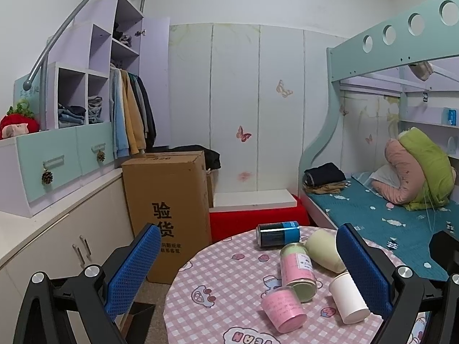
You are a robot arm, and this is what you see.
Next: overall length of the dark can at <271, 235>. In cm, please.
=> 11.4
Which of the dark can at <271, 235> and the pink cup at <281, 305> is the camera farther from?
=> dark can
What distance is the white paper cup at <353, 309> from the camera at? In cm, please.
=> 28.1
